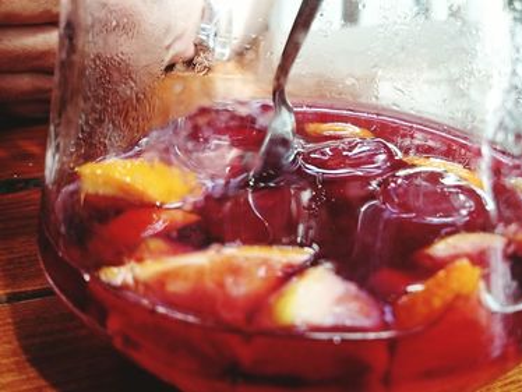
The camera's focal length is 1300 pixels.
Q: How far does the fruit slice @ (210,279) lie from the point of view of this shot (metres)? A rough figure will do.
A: The camera is 0.36 metres from the fruit slice @ (210,279).
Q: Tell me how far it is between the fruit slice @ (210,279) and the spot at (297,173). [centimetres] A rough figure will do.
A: My estimate is 8 centimetres.
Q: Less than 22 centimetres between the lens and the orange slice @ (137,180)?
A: no
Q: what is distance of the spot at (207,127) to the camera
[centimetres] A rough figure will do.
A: Looks like 47 centimetres.
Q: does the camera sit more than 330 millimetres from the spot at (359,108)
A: yes
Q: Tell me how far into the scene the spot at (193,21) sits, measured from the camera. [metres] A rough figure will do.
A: That's 0.45 metres.
